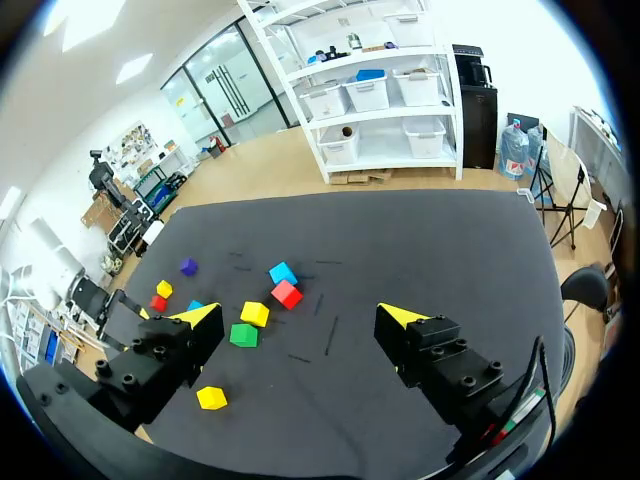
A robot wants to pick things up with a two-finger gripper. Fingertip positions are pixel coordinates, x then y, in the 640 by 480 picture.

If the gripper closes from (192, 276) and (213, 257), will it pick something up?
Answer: No

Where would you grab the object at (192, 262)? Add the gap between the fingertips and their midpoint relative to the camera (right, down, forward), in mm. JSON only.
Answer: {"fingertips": [[184, 279], [199, 260]], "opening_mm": 63, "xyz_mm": [-291, 92, 475]}

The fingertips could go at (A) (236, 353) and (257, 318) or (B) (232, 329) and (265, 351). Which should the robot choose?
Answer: B

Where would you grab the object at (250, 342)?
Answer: [[234, 322], [268, 351]]

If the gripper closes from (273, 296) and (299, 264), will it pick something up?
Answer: Yes

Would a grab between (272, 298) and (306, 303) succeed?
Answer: Yes

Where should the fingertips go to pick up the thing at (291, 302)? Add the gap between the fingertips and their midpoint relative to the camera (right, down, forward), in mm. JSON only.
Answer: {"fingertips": [[271, 296], [304, 280]], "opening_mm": 60, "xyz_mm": [-31, 89, 332]}

